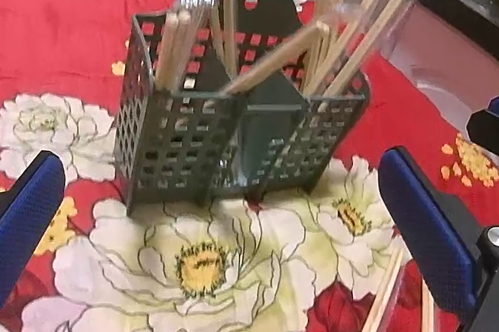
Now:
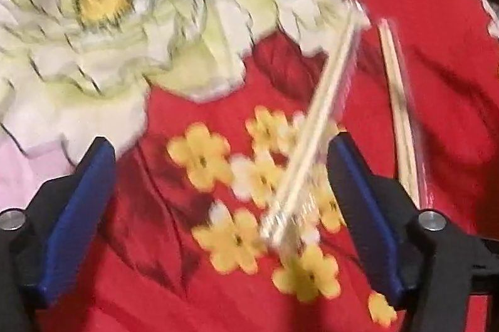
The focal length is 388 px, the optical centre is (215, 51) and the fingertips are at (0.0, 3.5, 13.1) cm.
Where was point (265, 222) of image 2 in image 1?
out of view
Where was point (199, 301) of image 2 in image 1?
out of view
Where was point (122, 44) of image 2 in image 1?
[217, 310]
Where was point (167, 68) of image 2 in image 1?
[249, 326]
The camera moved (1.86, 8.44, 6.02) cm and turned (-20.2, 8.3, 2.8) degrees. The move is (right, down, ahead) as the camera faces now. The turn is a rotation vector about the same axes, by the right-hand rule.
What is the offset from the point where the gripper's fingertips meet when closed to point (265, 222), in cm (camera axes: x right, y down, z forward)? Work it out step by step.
Same point in image 1: out of view, so can't triangulate
Depth ≈ 14.4 cm
Right of the camera ≈ 2.0 cm
Down from the camera ≈ 6.9 cm
Offset = (right, down, depth) − fingertips = (2.0, 6.9, 14.4) − (0.0, 3.5, 13.1) = (2.0, 3.4, 1.3) cm
Between the fingers? no
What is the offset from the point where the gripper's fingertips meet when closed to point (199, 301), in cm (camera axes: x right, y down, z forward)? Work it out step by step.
Same point in image 1: out of view, so can't triangulate
Depth ≈ 11.4 cm
Right of the camera ≈ -0.6 cm
Down from the camera ≈ 8.7 cm
Offset = (right, down, depth) − fingertips = (-0.6, 8.7, 11.4) − (0.0, 3.5, 13.1) = (-0.6, 5.2, -1.7) cm
Between the fingers? no
